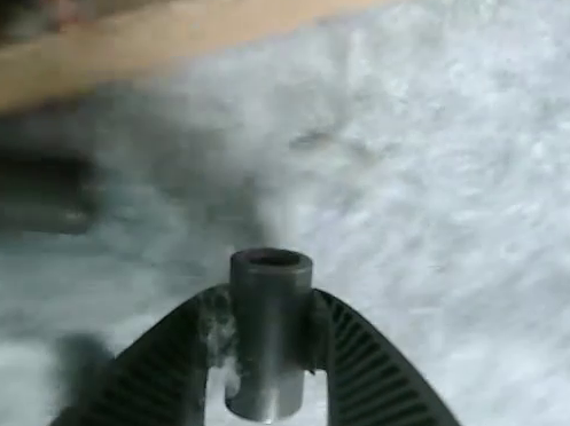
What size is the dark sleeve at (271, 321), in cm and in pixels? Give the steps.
Actual span: about 3.9 cm
Edge pixels: (267, 423), (274, 249)
Span in the image = sqrt((274 - 267)^2 + (423 - 249)^2) = 174 px
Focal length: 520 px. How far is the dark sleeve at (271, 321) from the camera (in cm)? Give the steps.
Distance from the camera = focal length * actual span / span in the image = 520 * 3.9 / 174 = 11.7 cm
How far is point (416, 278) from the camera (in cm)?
14.8
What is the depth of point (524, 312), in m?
0.154
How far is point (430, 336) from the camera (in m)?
0.149
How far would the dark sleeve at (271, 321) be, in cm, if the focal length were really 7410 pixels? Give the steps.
Distance from the camera = focal length * actual span / span in the image = 7410 * 3.9 / 174 = 166.1 cm
